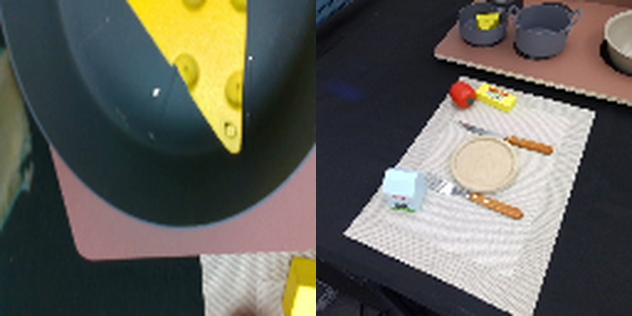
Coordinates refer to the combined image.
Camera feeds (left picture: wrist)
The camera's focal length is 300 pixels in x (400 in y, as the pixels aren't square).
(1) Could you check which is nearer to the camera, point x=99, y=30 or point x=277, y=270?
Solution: Point x=99, y=30
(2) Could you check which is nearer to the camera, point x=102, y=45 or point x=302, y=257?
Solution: Point x=102, y=45
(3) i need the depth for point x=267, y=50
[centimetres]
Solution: 12.7 centimeters
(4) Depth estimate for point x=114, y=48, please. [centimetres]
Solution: 13.4 centimeters
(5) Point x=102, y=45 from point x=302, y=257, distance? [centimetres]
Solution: 20.2 centimeters
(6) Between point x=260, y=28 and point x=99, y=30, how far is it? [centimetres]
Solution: 6.8 centimeters
